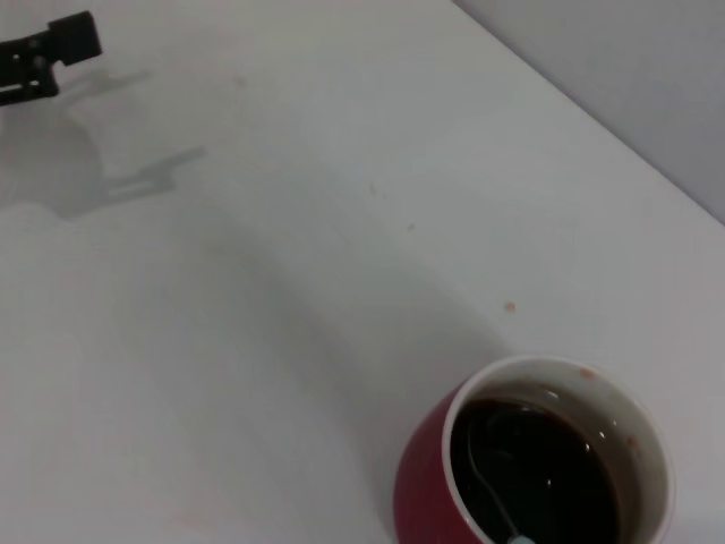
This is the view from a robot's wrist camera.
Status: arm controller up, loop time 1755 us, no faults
Operator: Find the distance between pixel column 502, row 507 and the camera. Round it.
Robot: about 11 inches
Operator: Depth estimate for the dark liquid at column 544, row 469, please. Round it.
Robot: about 11 inches
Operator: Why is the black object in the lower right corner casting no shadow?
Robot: The black object is at the upper left, and there are shadows near it.
Operator: From the viewpoint of this shot, is pixel column 537, row 359 under 5 inches away?
Robot: nope
Operator: Which of these is closer to the viewer: pixel column 26, row 500 or pixel column 121, row 183?
Robot: pixel column 26, row 500
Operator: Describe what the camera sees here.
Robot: A dark red cup with dark liquid in it sits on a white surface, with part of a black object at the upper left edge.
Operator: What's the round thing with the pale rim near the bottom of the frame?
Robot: a cup
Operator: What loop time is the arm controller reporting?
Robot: 1755 us
